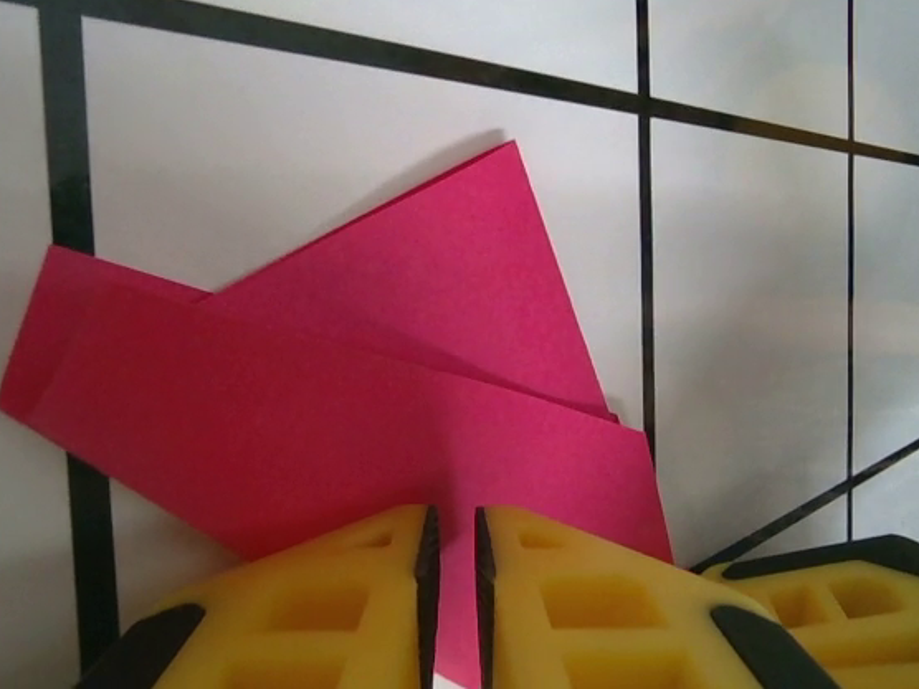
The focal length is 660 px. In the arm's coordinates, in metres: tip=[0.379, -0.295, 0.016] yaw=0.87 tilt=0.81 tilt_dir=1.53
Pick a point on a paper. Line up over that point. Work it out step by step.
Paper: pixel (369, 392)
Going straight down, the gripper lands at: (446, 529)
Error right in the image ≈ -0.013 m
Error up in the image ≈ 0.022 m
Image right, in the arm's axes = (cos(yaw), sin(yaw)) = (cos(0.87), sin(0.87)) = (0.645, 0.764)
Image up, in the arm's axes = (-sin(yaw), cos(yaw)) = (-0.764, 0.645)
Move = error right · image right + error up · image up = -0.013 · (0.645, 0.764) + 0.022 · (-0.764, 0.645) = (-0.025, 0.004) m
Goal = tip + move = (0.379, -0.295) + (-0.025, 0.004) = (0.354, -0.291) m
Length of the move = √((-0.025)² + 0.004²) = 0.025 m
Lined up before the move (within 0.02 m)? 0.025 ≥ 0.02, so no
